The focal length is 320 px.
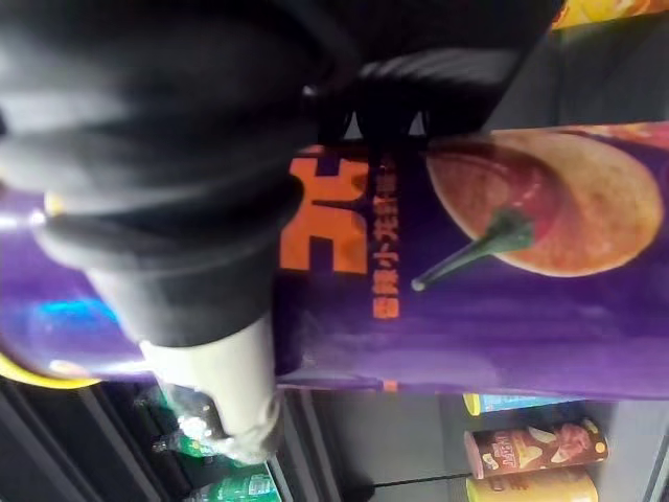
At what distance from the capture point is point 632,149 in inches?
3.08

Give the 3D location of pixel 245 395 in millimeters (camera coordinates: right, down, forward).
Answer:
(-19, 31, 75)

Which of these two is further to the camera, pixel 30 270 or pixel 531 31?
pixel 30 270

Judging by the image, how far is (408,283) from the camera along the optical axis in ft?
0.253

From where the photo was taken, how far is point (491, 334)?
77mm

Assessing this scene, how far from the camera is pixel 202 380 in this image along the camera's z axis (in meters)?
0.069

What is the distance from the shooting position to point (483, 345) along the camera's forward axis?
0.253 feet

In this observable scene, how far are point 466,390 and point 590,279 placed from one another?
4.0 centimetres

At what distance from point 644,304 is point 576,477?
0.604 meters

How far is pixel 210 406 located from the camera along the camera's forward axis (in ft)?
0.243

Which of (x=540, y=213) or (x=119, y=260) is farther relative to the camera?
(x=540, y=213)

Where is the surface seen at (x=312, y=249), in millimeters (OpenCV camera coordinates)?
(-3, -4, 79)

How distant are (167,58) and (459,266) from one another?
0.069 m

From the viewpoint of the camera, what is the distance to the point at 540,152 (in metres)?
0.080

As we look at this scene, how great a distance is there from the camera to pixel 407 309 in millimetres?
77

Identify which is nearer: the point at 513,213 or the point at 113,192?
the point at 113,192

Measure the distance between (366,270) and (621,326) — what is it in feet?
0.198

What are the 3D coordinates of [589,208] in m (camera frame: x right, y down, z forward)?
(0.063, -0.013, 0.075)

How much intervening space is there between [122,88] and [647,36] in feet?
1.555

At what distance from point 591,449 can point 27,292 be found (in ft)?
2.067

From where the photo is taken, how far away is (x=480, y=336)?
7.7 cm
